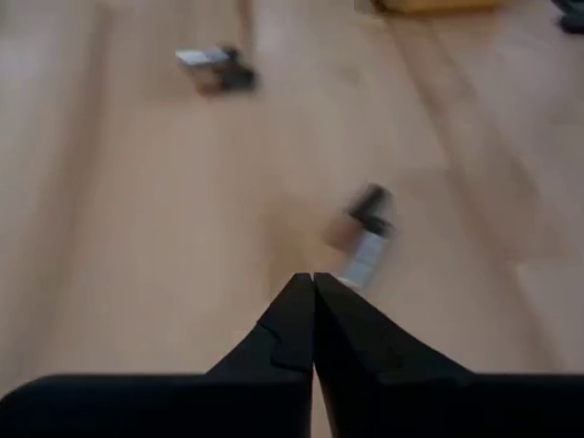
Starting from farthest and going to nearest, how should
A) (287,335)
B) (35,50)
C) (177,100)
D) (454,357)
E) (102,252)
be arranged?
(35,50), (177,100), (102,252), (454,357), (287,335)

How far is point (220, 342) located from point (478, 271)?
0.492ft

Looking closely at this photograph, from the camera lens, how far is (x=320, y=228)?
0.790 feet

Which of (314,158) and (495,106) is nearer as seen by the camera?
(314,158)

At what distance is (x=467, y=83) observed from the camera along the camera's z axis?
0.340 meters

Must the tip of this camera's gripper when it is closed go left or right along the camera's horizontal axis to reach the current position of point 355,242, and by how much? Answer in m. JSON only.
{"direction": "right", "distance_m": 0.032}

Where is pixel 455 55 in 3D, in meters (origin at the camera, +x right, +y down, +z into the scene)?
(0.148, -0.149, 0.365)

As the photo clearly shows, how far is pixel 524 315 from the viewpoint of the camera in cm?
21.6

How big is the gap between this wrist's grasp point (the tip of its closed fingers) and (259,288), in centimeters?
10.8

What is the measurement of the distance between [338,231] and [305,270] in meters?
0.030

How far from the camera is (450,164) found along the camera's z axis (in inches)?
11.02

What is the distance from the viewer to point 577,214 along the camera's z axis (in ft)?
0.856

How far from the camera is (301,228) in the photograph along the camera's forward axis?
240 mm

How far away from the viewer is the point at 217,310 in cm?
20.5

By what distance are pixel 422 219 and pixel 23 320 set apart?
232mm

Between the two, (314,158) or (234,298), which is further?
(314,158)

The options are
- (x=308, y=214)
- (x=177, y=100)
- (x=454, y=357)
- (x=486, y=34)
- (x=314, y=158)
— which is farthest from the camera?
(x=486, y=34)

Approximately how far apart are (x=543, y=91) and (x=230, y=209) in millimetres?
285

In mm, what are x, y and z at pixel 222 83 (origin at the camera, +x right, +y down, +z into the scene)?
(-55, -107, 308)

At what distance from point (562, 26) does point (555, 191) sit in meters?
0.238

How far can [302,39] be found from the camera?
36.3 cm

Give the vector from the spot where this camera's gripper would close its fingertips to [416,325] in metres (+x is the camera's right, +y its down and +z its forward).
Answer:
(0.060, 0.036, 0.098)

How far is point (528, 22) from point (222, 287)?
1.359 feet

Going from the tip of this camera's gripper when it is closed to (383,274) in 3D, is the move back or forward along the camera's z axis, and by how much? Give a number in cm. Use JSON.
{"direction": "forward", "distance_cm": 11.5}

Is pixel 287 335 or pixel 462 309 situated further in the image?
pixel 462 309

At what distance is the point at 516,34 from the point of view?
1.290 ft

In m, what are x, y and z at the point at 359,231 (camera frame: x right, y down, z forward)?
(0.039, 0.007, 0.231)
